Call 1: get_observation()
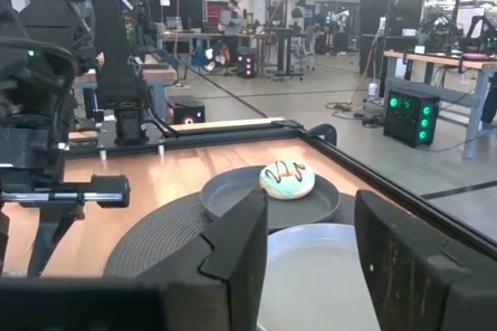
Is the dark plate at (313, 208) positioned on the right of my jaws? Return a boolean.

true

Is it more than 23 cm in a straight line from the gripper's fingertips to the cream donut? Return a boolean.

true

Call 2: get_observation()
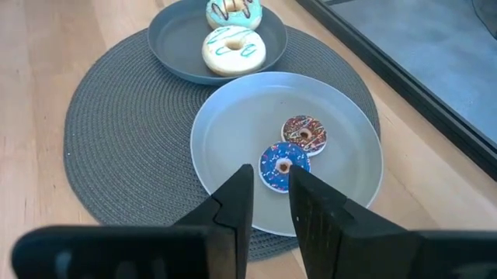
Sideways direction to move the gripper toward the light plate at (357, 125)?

right

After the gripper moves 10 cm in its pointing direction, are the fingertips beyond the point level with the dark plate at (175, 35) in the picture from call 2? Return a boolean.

false

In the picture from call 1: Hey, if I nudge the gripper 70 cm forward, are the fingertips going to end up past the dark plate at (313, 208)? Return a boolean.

true

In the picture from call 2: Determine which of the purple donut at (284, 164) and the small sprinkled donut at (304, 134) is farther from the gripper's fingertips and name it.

the small sprinkled donut

